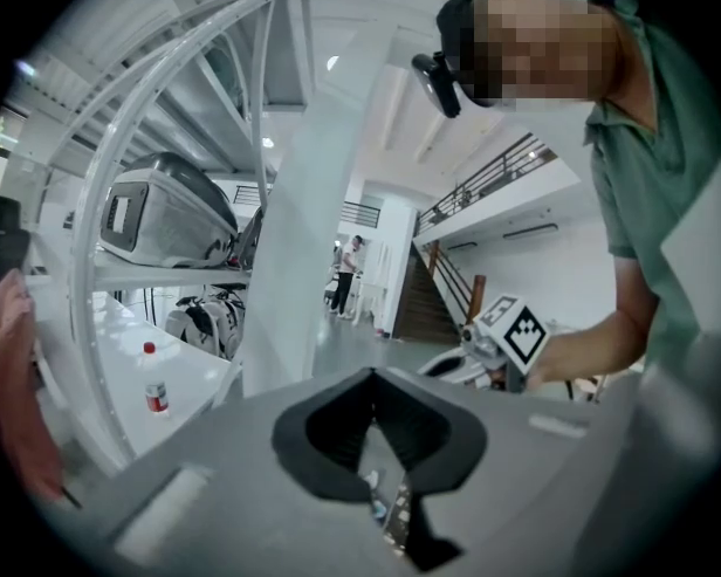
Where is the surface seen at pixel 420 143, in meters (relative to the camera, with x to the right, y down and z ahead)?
(2.084, -5.083, 4.903)

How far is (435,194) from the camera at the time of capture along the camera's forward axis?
5889mm

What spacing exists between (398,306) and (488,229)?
3.131 meters

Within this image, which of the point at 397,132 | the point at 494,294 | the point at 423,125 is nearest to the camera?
the point at 494,294

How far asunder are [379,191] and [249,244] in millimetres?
6587

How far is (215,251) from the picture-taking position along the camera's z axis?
0.438 metres

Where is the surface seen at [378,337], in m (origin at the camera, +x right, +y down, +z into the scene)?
(0.288, 0.787, 2.750)

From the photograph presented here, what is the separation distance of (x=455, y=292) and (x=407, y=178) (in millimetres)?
4670

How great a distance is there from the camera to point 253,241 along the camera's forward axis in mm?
600

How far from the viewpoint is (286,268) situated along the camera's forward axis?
1.709 ft

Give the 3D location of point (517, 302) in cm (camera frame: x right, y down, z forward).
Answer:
(18.2, 1.7, 16.2)

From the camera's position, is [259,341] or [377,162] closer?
[259,341]

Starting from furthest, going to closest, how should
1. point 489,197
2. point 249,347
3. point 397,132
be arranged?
1. point 397,132
2. point 489,197
3. point 249,347

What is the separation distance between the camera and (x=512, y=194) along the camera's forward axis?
2.127 meters

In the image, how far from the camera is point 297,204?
1.676 feet

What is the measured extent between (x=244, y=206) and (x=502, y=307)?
654.9 centimetres

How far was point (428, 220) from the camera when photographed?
5.692 metres

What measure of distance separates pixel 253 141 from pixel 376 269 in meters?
3.709

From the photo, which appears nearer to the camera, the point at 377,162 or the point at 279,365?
the point at 279,365

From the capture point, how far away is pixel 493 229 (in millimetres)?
3481

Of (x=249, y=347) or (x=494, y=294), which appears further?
(x=494, y=294)

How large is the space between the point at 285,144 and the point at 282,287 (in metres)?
6.644

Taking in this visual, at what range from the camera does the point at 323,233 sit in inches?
20.68
